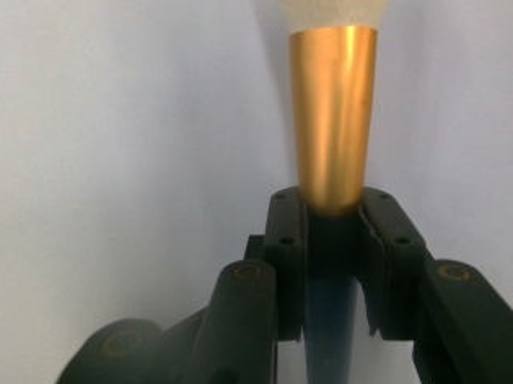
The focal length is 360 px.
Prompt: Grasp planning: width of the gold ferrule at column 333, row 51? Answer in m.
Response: approx. 0.017 meters

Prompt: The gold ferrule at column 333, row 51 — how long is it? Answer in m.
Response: approx. 0.043 meters

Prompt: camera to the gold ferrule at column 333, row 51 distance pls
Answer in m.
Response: approx. 0.078 meters

